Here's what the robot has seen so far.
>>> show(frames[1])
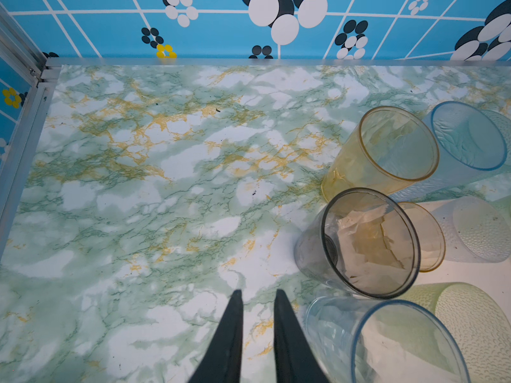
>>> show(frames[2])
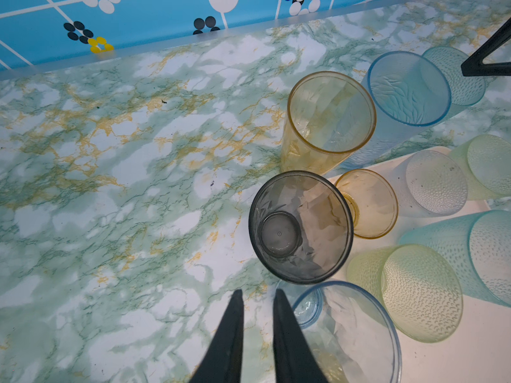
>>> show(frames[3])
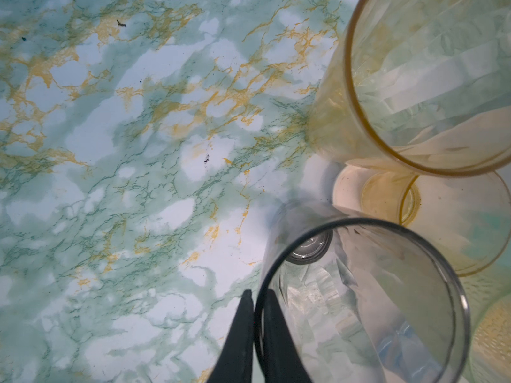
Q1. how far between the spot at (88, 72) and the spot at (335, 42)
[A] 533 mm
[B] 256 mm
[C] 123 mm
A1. B

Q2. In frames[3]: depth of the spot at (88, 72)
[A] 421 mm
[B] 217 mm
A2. B

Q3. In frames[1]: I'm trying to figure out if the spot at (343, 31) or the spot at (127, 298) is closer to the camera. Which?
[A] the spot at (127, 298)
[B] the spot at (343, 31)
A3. A

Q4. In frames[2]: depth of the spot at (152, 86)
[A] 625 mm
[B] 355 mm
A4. B

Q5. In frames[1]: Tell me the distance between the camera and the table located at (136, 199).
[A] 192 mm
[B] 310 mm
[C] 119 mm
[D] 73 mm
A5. B

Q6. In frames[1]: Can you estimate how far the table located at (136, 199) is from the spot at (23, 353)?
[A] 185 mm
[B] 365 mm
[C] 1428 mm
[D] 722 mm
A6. A

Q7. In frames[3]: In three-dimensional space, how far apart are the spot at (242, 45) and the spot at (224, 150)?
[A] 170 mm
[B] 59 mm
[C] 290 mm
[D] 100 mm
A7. D

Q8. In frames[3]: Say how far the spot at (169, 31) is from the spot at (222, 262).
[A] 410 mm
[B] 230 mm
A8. B

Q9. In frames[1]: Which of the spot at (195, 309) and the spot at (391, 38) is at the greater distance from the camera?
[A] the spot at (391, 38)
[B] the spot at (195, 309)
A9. A

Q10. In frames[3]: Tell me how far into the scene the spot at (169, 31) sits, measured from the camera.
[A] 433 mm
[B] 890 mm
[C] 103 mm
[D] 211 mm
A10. D

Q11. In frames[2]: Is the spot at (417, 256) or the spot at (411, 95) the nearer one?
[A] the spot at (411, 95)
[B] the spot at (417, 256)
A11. B

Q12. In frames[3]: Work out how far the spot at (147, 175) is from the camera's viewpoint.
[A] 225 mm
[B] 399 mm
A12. A

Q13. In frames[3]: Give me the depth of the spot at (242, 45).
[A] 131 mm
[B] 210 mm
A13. B

